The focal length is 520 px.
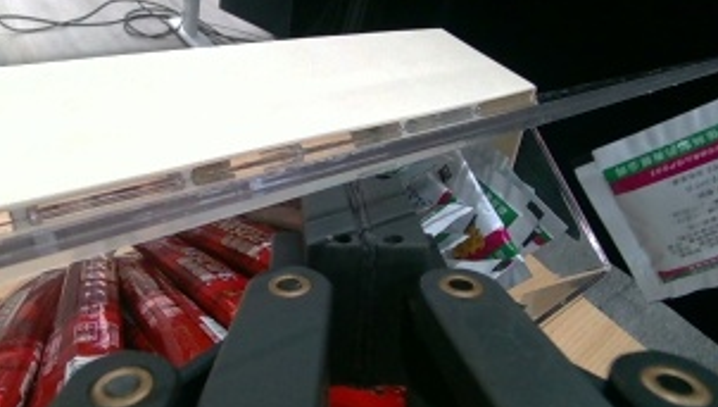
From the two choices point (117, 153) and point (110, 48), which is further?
point (110, 48)

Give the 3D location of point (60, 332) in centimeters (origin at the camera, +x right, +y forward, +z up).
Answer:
(-8.0, 13.1, -3.4)

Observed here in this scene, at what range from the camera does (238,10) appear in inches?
80.82

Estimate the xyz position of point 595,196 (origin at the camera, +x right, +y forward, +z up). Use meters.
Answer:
(0.111, 0.254, 0.003)

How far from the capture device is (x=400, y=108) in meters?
0.206

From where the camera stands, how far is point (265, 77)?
0.641 feet

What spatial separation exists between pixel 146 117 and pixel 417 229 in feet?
0.334

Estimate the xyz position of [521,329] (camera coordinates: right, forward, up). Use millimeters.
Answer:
(21, 70, -17)

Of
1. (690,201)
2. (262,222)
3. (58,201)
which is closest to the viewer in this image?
(58,201)

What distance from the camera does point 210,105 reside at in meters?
0.172

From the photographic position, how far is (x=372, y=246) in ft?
0.304

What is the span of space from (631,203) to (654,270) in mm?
34

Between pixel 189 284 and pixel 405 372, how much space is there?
0.100 m

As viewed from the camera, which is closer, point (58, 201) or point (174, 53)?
point (58, 201)

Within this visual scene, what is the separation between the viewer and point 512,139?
25.4 centimetres

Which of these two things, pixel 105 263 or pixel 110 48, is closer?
pixel 105 263

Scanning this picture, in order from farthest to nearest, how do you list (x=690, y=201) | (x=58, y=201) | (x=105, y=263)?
(x=690, y=201), (x=105, y=263), (x=58, y=201)

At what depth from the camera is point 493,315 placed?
2.87 inches

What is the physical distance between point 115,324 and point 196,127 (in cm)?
6.4

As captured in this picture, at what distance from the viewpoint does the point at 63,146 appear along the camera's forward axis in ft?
0.446

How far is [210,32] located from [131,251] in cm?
211.4

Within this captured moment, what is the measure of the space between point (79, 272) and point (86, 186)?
0.049 m

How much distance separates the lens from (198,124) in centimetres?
16.1
